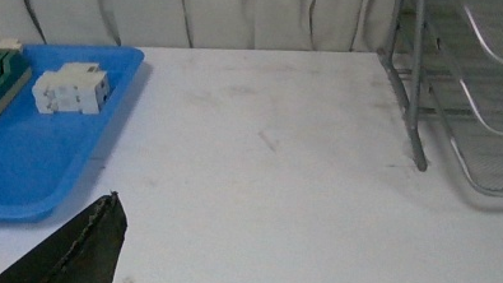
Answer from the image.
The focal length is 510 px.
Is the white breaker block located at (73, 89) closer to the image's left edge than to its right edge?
Yes
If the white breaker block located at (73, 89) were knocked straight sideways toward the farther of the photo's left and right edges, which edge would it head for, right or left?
Right
